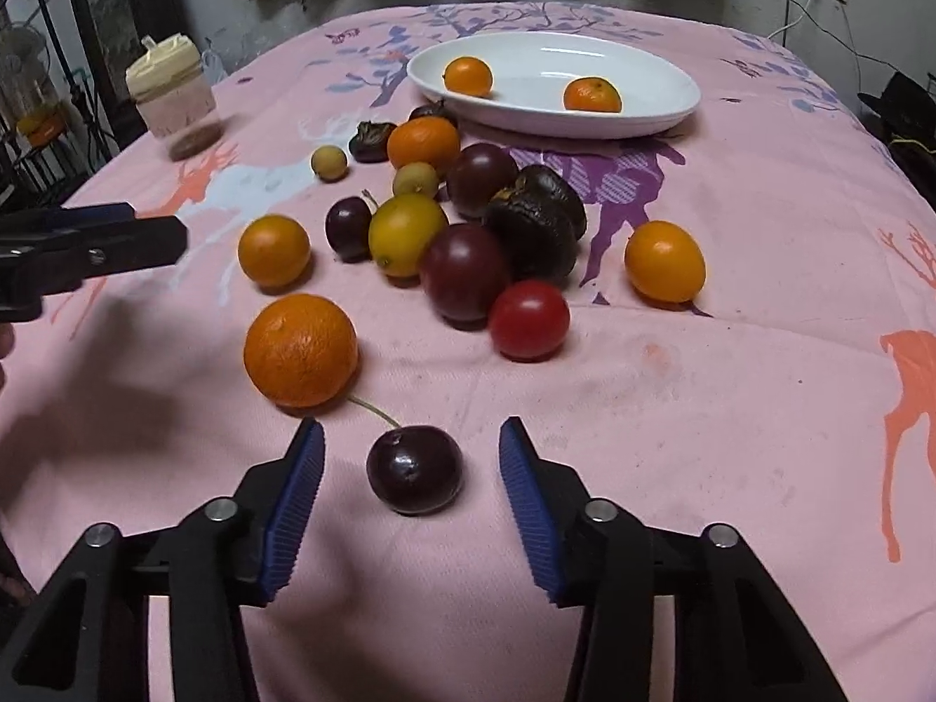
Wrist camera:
If I'm facing the camera, should I look to my left or right of the red tomato at <528, 320> to find the big orange at <300, 350>?
a: right
b: left
-> a: right
To pan the camera from the big orange at <300, 350> toward the red tomato at <528, 320>, which way should it not turn, left or right?
a: left
b: right
-> a: left
